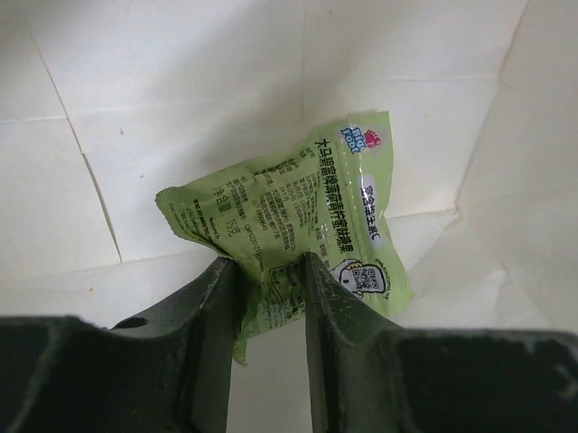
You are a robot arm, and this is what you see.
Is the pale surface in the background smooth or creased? Creased
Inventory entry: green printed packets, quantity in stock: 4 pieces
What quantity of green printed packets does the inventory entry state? 4 pieces
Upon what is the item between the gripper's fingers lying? A creased, pale surface
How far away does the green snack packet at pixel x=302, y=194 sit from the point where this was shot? Approximately 14.2 cm
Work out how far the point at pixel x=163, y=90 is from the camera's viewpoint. Approximately 14.4 cm
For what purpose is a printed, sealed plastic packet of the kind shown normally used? Packaging a product
